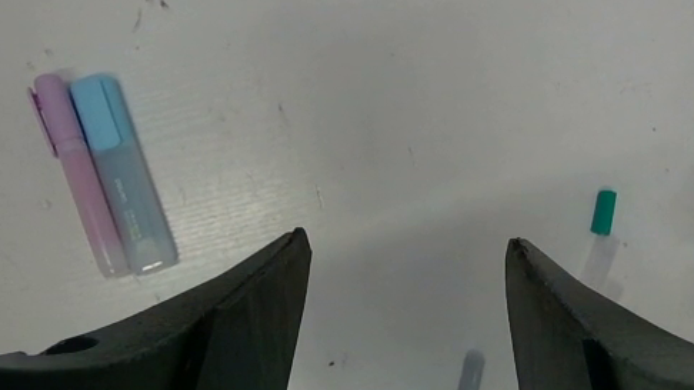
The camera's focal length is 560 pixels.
How long is the teal cap located at (97, 97) in actual size? Tell me briefly. It comes to about 4.4 cm.
Now find how far the lilac cap located at (50, 97) is from the teal cap located at (97, 97). Tell me briefly. Around 2.6 cm, point to point.
